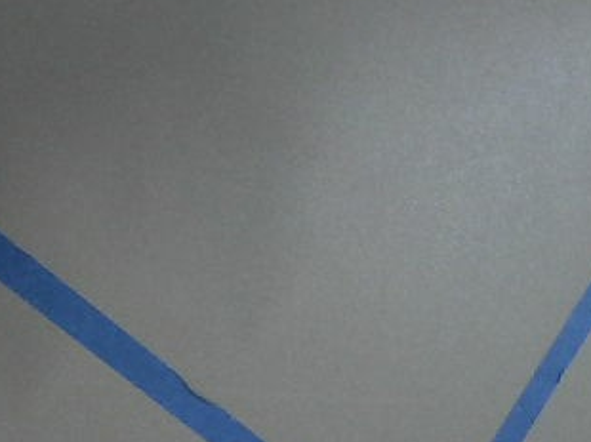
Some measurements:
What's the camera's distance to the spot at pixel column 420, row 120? 28.5 cm.
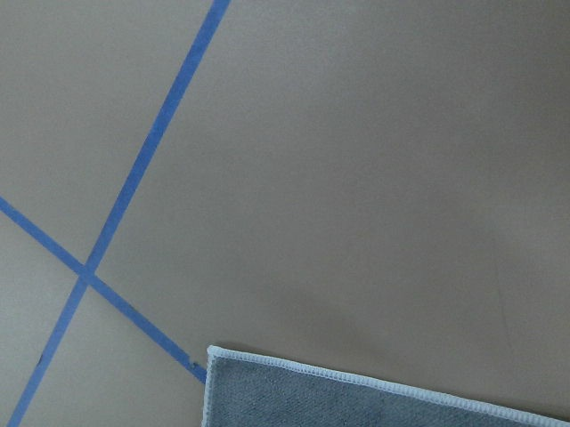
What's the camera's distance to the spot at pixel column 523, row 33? 20.3 cm.
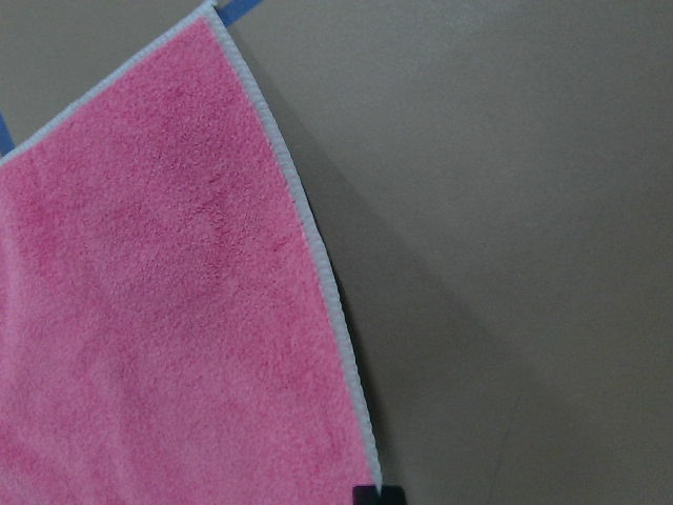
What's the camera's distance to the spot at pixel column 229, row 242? 22.5 cm.
